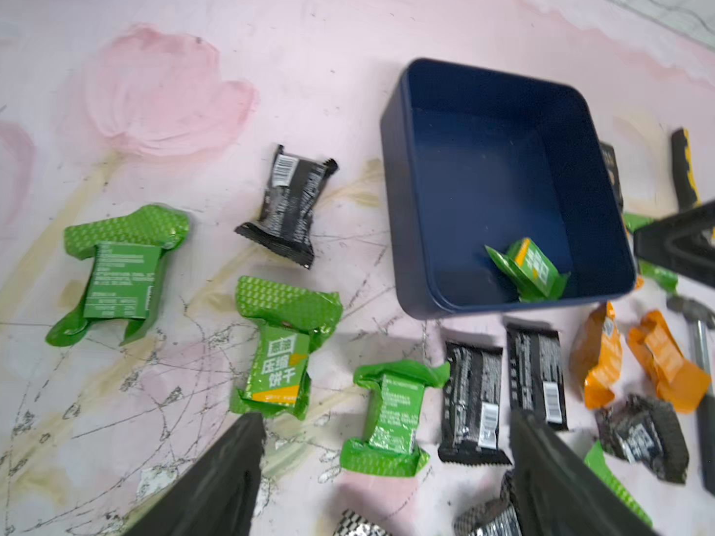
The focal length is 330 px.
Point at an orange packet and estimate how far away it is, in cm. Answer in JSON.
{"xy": [594, 356], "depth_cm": 26.5}
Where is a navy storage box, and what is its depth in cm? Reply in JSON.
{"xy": [496, 175], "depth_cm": 32.2}
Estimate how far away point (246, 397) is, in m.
0.195
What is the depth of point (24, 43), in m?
0.225
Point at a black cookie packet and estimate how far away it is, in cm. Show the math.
Location: (297, 175)
Edge pixels: (271, 250), (314, 162)
Span in pixels = √((314 - 271)² + (250 - 162)²) = 98 px
Actual span ≈ 6.7 cm
Depth = focal length × actual span / span in pixels = 330 × 6.7 / 98 = 22.6 cm
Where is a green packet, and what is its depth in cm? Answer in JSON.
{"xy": [385, 454], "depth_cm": 20.9}
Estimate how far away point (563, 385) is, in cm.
26.6
